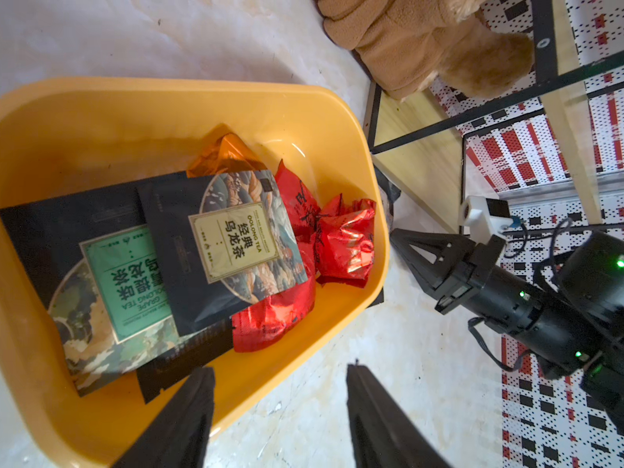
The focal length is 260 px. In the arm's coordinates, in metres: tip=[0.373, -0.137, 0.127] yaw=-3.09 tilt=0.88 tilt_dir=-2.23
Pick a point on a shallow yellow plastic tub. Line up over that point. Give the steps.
Shallow yellow plastic tub: at (71, 135)
Going straight down, the gripper lands at: (191, 337)
Offset right in the image ~ -0.069 m
Offset up in the image ~ 0.103 m
Image right, in the arm's axes = (cos(yaw), sin(yaw)) = (cos(-3.09), sin(-3.09)) = (-0.999, -0.052)
Image up, in the arm's axes = (-sin(yaw), cos(yaw)) = (0.052, -0.999)
Move = offset right * image right + offset up * image up = -0.069 * (-0.999, -0.052) + 0.103 * (0.052, -0.999) = (0.074, -0.099) m
Target = tip + move = (0.373, -0.137) + (0.074, -0.099) = (0.447, -0.236) m
Length of the move = sqrt(0.074**2 + (-0.099)**2) = 0.124 m
Lined up to begin with (within 0.02 m)? 0.124 >= 0.02, so no
